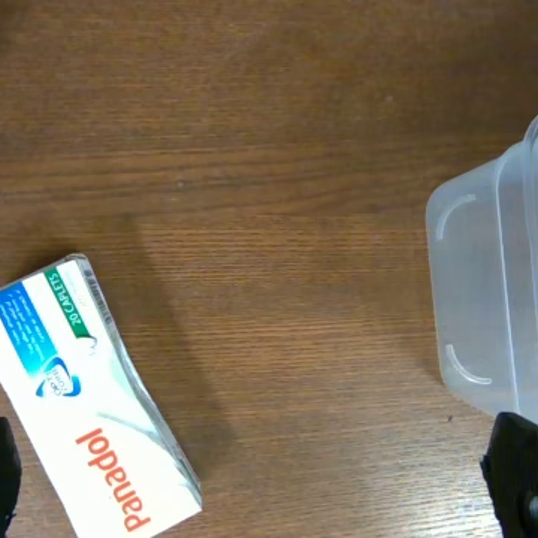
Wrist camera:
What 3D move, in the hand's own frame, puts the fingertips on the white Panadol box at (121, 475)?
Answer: Left by 5.4 centimeters, down by 8.9 centimeters, forward by 6.9 centimeters.
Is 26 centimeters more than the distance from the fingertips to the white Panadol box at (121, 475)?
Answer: Yep.
